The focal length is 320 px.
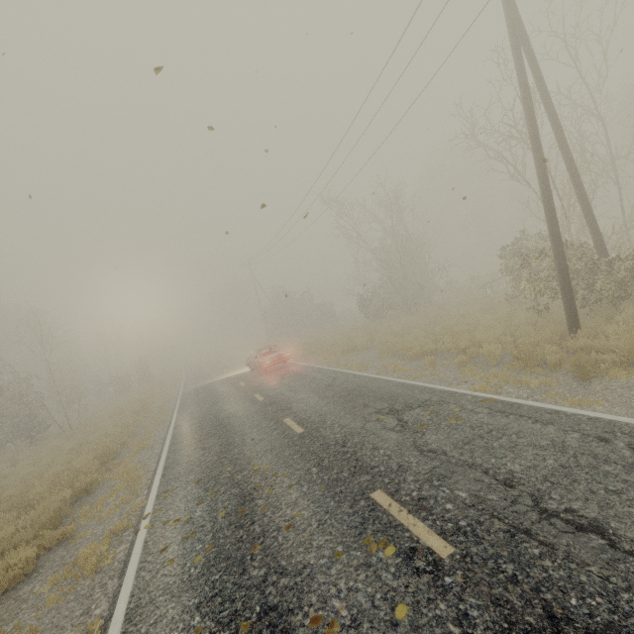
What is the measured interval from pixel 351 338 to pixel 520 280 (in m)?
9.90

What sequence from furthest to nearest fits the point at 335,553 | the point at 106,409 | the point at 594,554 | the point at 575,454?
the point at 106,409 > the point at 575,454 > the point at 335,553 > the point at 594,554

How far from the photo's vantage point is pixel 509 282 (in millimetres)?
15656

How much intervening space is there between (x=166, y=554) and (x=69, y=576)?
2187 millimetres

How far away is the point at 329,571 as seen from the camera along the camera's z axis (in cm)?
361

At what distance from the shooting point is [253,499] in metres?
5.63

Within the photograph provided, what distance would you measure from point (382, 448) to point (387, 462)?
517mm

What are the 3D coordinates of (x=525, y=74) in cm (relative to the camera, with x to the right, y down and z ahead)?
(599, -695, 910)

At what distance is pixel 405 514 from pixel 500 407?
334 cm

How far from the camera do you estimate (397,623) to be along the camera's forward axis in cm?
283

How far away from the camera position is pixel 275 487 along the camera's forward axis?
576cm

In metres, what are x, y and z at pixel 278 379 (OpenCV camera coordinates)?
(-1.89, 3.11, 15.68)

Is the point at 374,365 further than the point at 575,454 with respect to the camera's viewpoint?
Yes

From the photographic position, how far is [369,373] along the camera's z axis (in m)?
11.9

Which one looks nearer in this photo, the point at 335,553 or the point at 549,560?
the point at 549,560

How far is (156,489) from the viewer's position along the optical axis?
766 cm

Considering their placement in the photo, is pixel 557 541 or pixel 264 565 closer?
pixel 557 541

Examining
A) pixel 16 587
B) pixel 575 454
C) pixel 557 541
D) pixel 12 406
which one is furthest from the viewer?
pixel 12 406

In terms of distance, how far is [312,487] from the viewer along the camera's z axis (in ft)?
17.6

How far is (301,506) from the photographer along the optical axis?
4.96 meters

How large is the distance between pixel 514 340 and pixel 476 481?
27.1 ft

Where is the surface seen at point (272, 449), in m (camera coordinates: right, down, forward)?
(-1.04, 3.13, 7.50)
